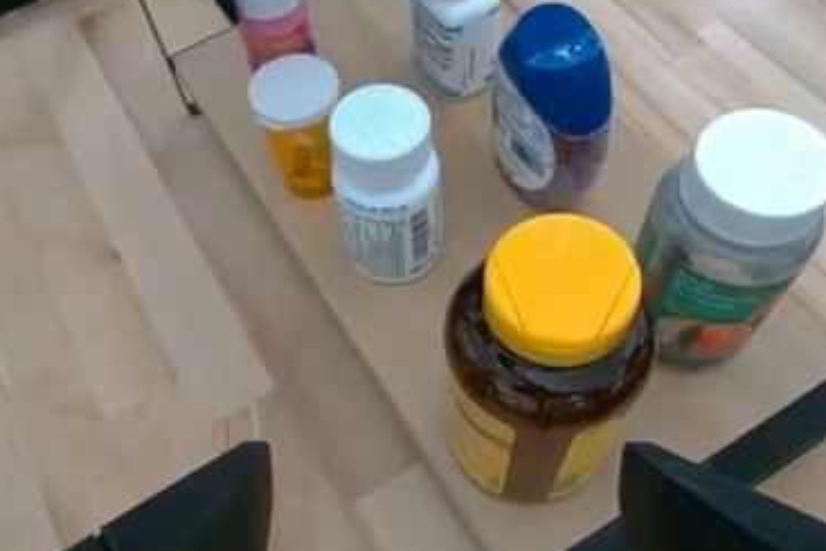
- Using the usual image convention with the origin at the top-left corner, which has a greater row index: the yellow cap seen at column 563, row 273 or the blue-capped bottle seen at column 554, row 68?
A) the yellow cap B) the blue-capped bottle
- A)
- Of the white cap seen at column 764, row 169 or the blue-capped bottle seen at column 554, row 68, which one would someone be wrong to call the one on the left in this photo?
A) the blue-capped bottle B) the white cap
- B)
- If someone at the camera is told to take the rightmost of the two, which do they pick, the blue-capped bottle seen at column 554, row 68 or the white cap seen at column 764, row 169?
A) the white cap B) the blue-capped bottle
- A)
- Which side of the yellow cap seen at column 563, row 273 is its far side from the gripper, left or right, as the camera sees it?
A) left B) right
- B)
